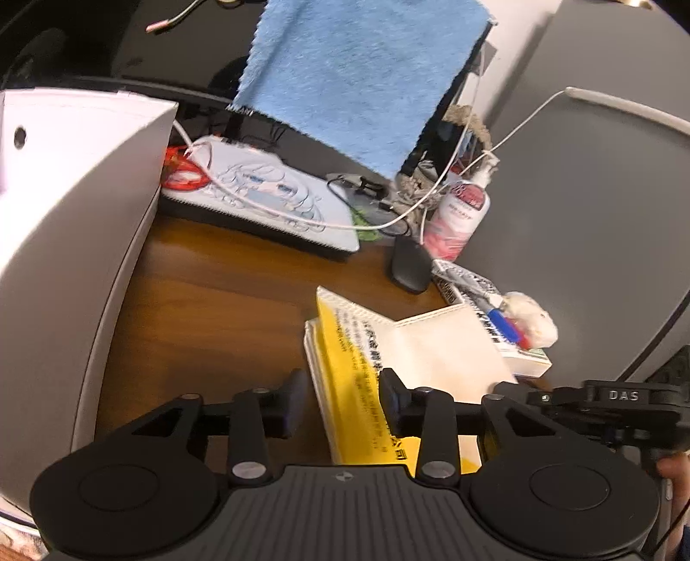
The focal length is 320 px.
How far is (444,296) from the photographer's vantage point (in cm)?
41.0

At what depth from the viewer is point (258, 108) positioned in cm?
37.8

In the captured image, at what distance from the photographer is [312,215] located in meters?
0.346

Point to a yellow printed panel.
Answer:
(345, 380)

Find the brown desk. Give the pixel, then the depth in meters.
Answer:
(215,303), 0.225 meters

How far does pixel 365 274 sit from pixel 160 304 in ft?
0.752

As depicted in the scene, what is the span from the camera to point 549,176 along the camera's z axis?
0.412m

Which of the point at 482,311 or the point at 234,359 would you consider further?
the point at 482,311

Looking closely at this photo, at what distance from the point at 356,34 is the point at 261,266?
0.351m

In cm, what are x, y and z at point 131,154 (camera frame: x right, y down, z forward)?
(-11.1, -7.6, 12.6)

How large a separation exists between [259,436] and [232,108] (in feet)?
1.455

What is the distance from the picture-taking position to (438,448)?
2.65 inches

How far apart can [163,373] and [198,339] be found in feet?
0.121

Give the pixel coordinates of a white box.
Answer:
(65, 216)

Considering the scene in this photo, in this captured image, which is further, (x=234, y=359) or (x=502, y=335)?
(x=502, y=335)

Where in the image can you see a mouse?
[410,266]

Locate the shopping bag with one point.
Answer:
[440,357]

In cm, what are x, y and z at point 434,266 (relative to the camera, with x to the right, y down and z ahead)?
(12.5, -4.9, 44.1)

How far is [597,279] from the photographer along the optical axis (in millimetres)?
332

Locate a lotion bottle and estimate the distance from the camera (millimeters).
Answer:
(458, 216), 463 millimeters

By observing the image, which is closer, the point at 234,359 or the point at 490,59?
the point at 234,359

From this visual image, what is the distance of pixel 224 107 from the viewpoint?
36.5cm

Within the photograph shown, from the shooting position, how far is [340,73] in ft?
1.204
